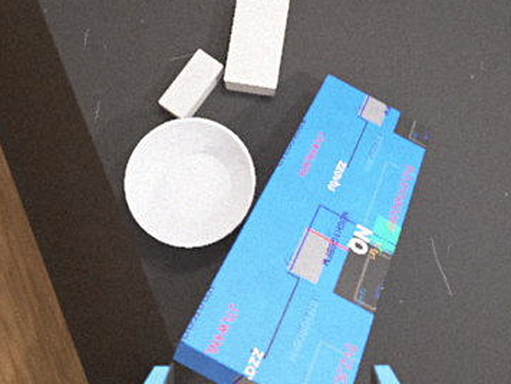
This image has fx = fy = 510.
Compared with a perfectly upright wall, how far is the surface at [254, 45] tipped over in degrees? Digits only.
90
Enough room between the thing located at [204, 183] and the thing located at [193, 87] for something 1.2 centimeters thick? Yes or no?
Yes
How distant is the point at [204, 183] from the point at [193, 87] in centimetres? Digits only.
8.9
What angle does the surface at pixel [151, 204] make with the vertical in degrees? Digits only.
23
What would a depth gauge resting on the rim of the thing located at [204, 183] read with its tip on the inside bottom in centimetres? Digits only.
5.1
